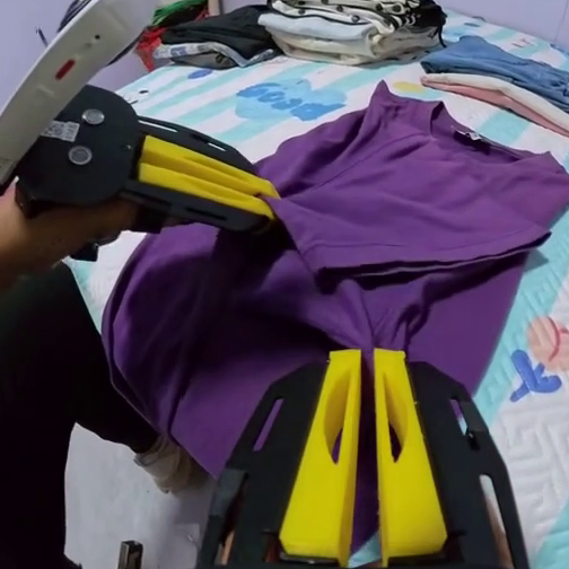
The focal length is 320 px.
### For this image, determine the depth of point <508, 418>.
around 0.155m

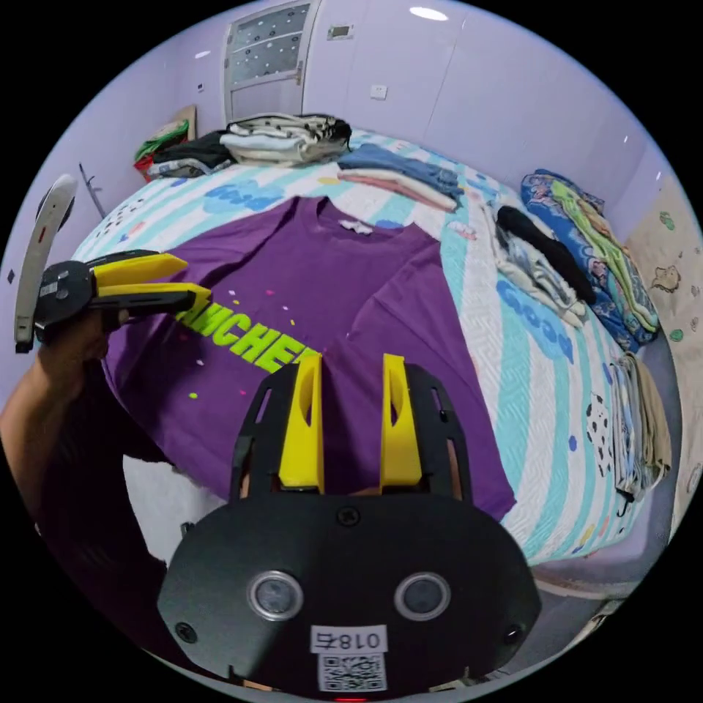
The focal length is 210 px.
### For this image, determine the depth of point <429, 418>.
around 0.080m

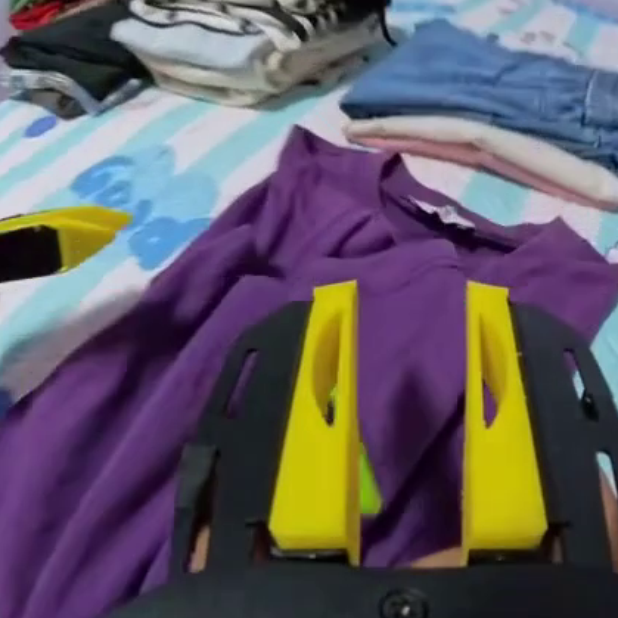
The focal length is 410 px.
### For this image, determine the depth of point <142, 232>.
around 0.390m

